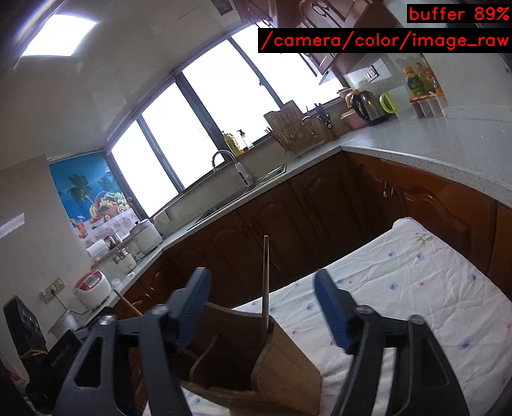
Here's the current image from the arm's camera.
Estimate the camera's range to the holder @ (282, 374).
0.4 feet
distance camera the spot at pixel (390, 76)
2.5 feet
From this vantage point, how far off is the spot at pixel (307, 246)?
4.0 feet
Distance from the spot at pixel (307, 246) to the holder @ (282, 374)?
3.7 feet
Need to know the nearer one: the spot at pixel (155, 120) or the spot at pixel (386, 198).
the spot at pixel (386, 198)
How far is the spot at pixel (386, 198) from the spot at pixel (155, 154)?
7.0 feet
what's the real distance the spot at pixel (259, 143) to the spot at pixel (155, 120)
4.1 feet
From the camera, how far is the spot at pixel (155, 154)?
6.1 feet
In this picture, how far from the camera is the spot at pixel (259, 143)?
5.1 feet
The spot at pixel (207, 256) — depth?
4.4 feet
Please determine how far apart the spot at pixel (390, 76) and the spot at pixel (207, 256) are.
5.7 feet
